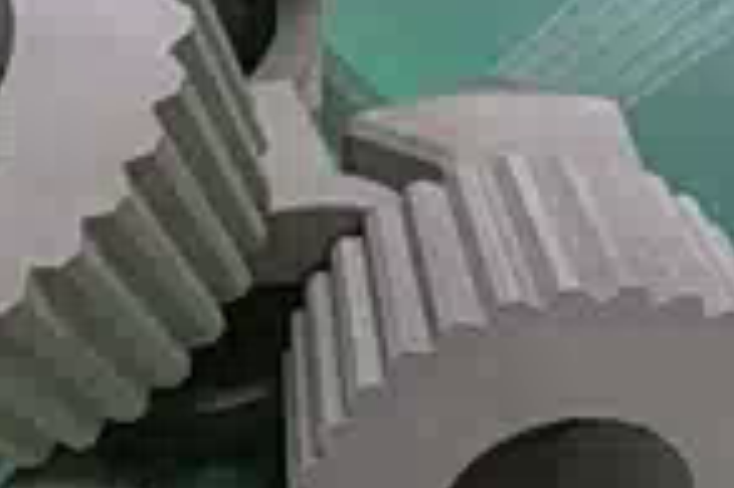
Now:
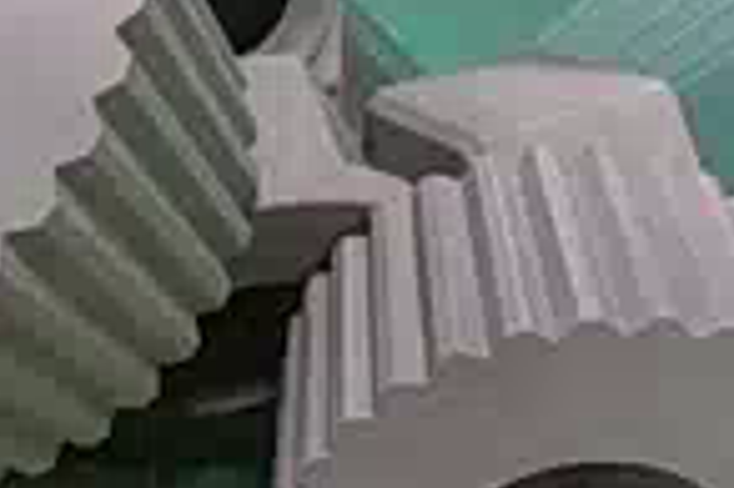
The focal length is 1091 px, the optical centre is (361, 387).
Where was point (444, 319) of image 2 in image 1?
[442, 296]
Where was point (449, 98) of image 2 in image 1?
[425, 118]
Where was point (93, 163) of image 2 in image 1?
[154, 160]
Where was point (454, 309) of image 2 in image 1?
[450, 288]
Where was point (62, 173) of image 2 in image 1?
[130, 167]
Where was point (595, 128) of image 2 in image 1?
[556, 138]
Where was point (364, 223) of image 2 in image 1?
[359, 226]
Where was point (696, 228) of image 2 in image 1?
[651, 217]
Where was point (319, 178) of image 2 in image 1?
[316, 188]
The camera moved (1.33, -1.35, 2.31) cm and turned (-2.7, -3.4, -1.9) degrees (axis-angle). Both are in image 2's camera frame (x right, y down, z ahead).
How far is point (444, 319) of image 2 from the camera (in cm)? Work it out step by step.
Same point in image 1: (442, 296)
Lens distortion: small
Without the rotation = (442, 296) rotated by (2.7, 3.4, 1.9) degrees = (512, 247)
Shift in y = 247 - 319 = -72 px
Pixels from centre = 247 - 387 = -140 px
Depth = (focal length * move down - pixels from centre * move ahead) / shift = (1091 * (-1.35) - (-140) * 2.31) / (-72) = (-1472.85 - (-323.4)) / (-72) = -1149.45 / (-72) = 16.0 cm
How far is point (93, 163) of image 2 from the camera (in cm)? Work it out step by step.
Same point in image 1: (154, 160)
Lens distortion: small
Without the rotation = (154, 160) rotated by (2.7, 3.4, 1.9) degrees = (227, 102)
Shift in x = 227 - 93 = 134 px
Pixels from centre = 227 - 361 = -134 px
Depth = (focal length * move right - pixels from centre * move ahead) / shift = (1091 * 1.33 - (-134) * 2.31) / 134 = (1451.03 - (-309.54)) / 134 = 1760.57 / 134 = 13.1 cm
